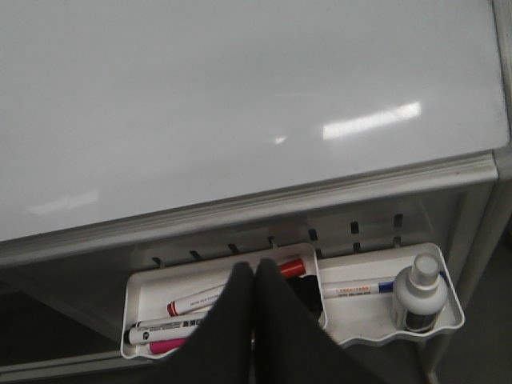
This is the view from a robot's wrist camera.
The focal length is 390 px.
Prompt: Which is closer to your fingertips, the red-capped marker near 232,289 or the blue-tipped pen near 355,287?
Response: The red-capped marker.

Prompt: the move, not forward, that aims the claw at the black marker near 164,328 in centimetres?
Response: Left: 8.9 cm, then down: 19.3 cm.

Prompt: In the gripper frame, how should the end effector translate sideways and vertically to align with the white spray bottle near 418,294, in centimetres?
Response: Right: 12.2 cm, then down: 11.2 cm.

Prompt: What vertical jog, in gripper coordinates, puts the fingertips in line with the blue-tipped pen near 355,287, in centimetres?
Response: Down: 16.3 cm.

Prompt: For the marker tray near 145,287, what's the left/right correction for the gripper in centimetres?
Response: Left: 11.7 cm.

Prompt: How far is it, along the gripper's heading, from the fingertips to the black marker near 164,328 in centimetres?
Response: Around 21.0 cm.

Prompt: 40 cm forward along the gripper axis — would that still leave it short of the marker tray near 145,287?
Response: No.

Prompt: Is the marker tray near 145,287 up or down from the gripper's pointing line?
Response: Down.

